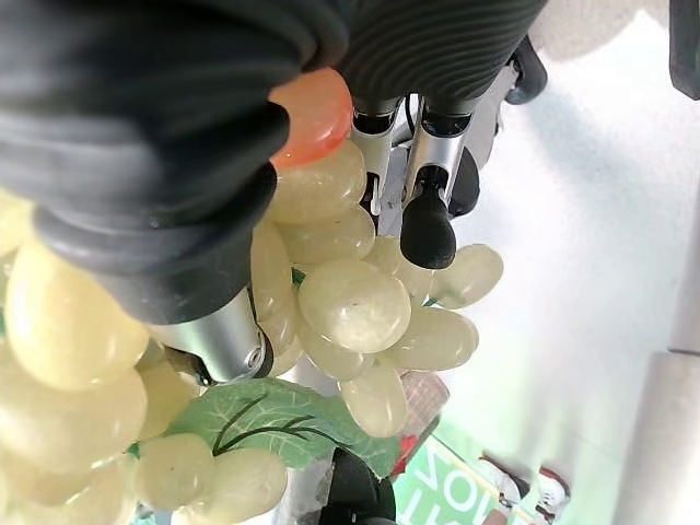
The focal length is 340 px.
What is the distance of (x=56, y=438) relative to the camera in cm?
6.8

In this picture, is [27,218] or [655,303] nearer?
[27,218]

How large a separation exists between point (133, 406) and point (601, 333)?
1.057 m

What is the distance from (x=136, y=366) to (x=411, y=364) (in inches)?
3.51

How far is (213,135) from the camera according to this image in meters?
0.049

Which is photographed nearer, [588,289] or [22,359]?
[22,359]

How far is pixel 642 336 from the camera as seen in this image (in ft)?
2.594

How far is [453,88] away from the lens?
100 mm

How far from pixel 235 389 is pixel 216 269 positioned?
2.27 inches

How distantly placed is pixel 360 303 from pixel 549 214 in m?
0.794

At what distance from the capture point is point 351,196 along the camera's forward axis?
10.9cm

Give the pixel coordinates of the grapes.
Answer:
(351, 302)

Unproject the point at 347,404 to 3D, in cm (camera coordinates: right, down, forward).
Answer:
(0.5, 4.5, 12.8)

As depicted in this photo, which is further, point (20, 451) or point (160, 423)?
point (160, 423)

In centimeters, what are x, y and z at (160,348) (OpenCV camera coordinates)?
(-4.3, 1.7, 8.6)

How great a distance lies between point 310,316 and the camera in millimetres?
104

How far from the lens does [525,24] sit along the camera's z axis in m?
0.080

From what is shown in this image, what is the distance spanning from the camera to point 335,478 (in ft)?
0.739
